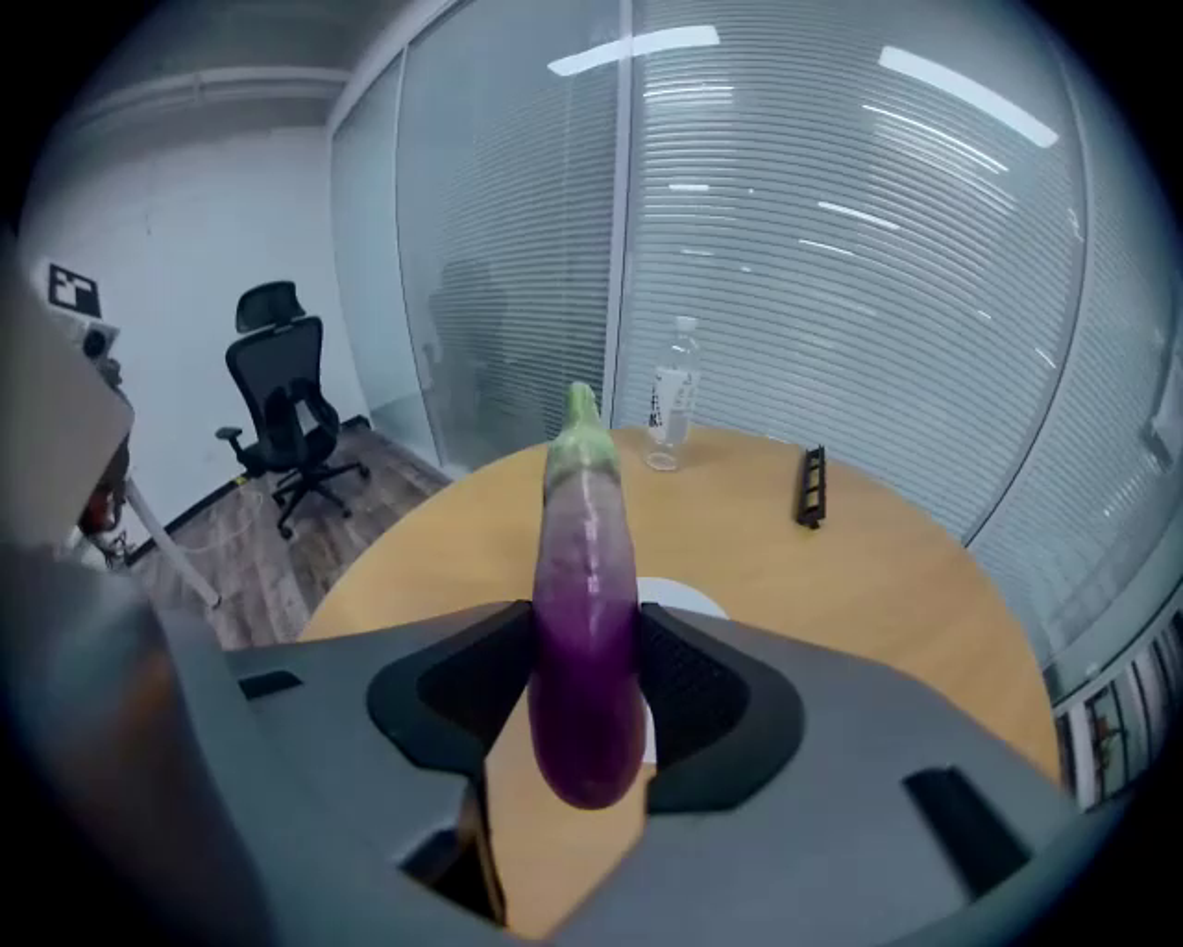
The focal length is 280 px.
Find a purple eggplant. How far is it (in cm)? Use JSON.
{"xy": [585, 692], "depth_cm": 8.1}
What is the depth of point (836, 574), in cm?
26.8
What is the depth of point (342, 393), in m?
1.78
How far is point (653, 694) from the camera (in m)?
0.08
